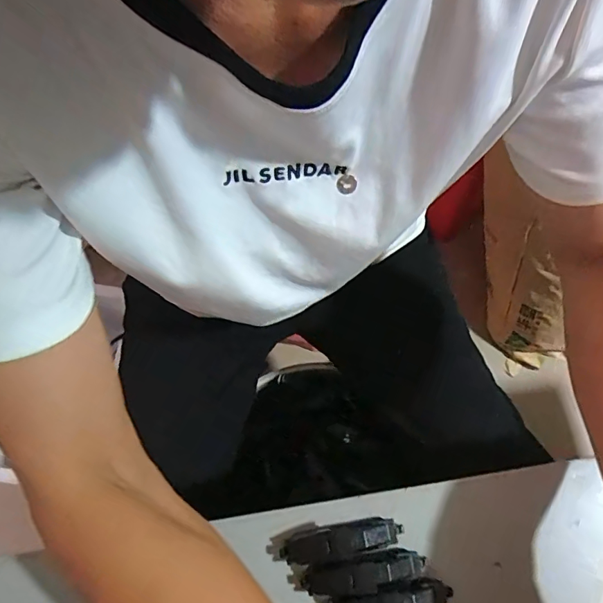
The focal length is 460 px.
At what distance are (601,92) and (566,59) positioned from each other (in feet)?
0.123

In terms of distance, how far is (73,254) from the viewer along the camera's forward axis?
0.229m

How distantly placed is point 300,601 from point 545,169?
319mm

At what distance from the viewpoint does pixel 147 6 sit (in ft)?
0.593

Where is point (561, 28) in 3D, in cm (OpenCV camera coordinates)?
(12.3, -12.9, 21.9)

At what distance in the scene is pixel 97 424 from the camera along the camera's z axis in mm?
244

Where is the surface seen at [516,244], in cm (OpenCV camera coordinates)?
(35.2, -9.3, 74.6)

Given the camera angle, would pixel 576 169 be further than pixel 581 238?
No

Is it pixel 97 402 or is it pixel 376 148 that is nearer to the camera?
pixel 97 402

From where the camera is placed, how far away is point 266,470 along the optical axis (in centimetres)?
51.0

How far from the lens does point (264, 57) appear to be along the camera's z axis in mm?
215

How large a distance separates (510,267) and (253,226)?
0.621 metres

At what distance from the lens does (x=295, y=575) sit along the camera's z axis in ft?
0.994

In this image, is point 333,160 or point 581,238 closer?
point 333,160

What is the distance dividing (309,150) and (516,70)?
0.113 meters

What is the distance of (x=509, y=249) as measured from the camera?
0.763m

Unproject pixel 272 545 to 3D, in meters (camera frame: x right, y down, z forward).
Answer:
(-0.020, 0.167, 0.309)

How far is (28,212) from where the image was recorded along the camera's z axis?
0.207m

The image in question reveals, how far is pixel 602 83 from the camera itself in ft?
0.796

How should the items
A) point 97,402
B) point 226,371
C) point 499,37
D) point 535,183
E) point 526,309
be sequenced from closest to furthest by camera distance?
point 499,37 < point 97,402 < point 535,183 < point 226,371 < point 526,309

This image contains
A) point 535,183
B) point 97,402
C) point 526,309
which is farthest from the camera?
point 526,309

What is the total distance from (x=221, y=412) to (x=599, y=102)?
421 mm

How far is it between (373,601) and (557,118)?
1.008 ft
